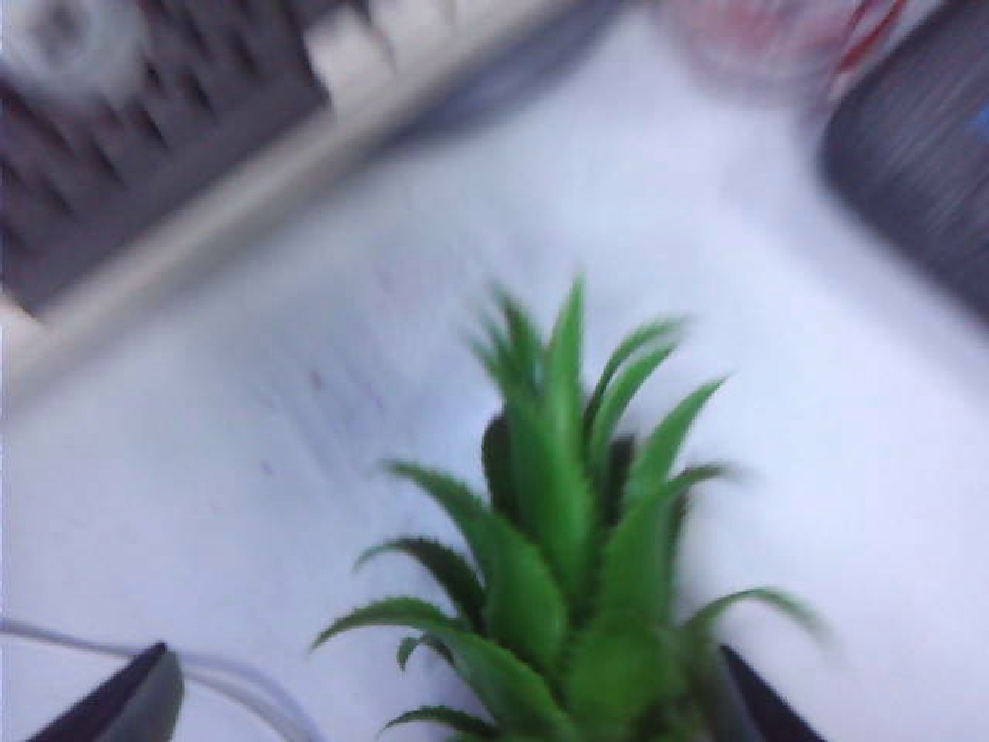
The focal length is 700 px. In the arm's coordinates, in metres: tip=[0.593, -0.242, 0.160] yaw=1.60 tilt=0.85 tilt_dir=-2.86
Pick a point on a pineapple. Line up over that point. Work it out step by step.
Pineapple: pixel (564, 634)
Spot straight below the gripper: (525, 637)
Offset right in the picture: about 0.008 m
Offset up in the picture: about 0.001 m
Picture right, in the arm's axes = (cos(yaw), sin(yaw)) = (cos(1.60), sin(1.60)) = (-0.029, 1.000)
Picture up, in the arm's axes = (-sin(yaw), cos(yaw)) = (-1.000, -0.029)
Move = offset right * picture right + offset up * picture up = 0.008 * (-0.029, 1.000) + 0.001 * (-1.000, -0.029) = (-0.001, 0.008) m
Goal = tip + move = (0.593, -0.242) + (-0.001, 0.008) = (0.592, -0.234) m
Length of the move = sqrt((-0.001)^2 + 0.008^2) = 0.008 m
Lined up before moving (within 0.02 m)? 0.008 < 0.02, so yes
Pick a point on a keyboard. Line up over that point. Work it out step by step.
Keyboard: pixel (258, 99)
Spot straight below the gripper: (525, 637)
Offset right in the picture: about -0.096 m
Offset up in the picture: about 0.161 m
Picture right, in the arm's axes = (cos(yaw), sin(yaw)) = (cos(1.60), sin(1.60)) = (-0.029, 1.000)
Picture up, in the arm's axes = (-sin(yaw), cos(yaw)) = (-1.000, -0.029)
Move = offset right * picture right + offset up * picture up = -0.096 * (-0.029, 1.000) + 0.161 * (-1.000, -0.029) = (-0.158, -0.101) m
Goal = tip + move = (0.593, -0.242) + (-0.158, -0.101) = (0.435, -0.343) m
Length of the move = sqrt((-0.158)^2 + (-0.101)^2) = 0.188 m
Lined up before moving (within 0.02 m)? 0.188 >= 0.02, so no
